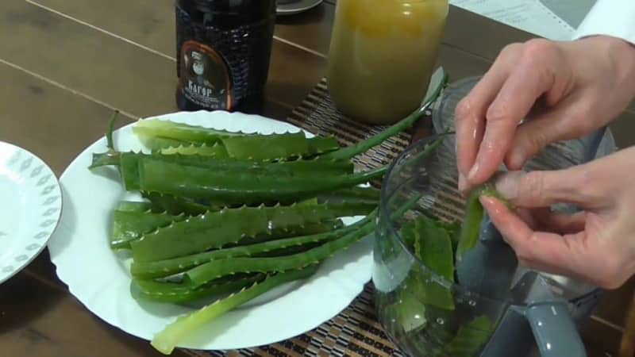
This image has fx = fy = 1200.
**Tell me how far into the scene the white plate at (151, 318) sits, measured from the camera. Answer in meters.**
That's 0.90 meters.

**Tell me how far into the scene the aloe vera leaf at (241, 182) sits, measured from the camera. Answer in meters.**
That's 0.97 meters.

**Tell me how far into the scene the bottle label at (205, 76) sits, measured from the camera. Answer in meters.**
That's 1.10 meters.

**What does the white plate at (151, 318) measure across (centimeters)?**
My estimate is 23 centimeters.

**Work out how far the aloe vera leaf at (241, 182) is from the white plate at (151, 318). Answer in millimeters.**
Estimated: 139 millimeters.

